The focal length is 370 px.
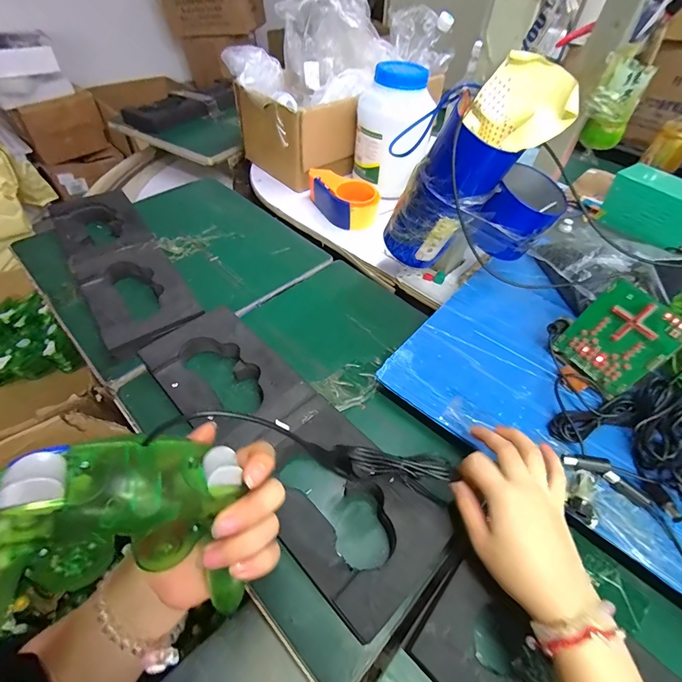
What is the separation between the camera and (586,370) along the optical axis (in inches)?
17.03

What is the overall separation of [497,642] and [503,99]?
53.6 centimetres

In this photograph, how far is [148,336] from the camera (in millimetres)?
478

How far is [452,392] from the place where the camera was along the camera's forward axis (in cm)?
43.4

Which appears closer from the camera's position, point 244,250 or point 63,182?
point 244,250

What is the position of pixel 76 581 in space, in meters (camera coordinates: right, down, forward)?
(-0.145, 0.132, 0.201)

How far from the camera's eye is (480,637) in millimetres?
313

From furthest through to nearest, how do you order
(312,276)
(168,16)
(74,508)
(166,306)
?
(168,16), (312,276), (166,306), (74,508)

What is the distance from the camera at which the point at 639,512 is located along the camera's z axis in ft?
1.15

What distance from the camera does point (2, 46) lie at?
141.1 cm

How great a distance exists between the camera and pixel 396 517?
1.128 ft

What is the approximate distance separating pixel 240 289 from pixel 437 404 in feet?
1.17

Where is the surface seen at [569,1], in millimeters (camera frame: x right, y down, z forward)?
(217, -323, 349)

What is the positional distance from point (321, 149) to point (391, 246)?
12.96 inches

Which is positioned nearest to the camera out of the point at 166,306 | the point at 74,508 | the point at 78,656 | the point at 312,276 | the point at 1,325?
the point at 74,508

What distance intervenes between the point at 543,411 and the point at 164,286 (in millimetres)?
529

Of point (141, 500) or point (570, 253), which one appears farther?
point (570, 253)

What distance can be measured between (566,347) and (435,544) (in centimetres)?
28.3

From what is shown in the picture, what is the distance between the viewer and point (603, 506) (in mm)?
342

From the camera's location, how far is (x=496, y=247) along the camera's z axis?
0.49 meters

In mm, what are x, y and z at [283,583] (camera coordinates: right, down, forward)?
(-53, 220, 333)

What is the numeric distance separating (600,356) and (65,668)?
1.856 feet

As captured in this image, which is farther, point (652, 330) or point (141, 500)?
point (652, 330)
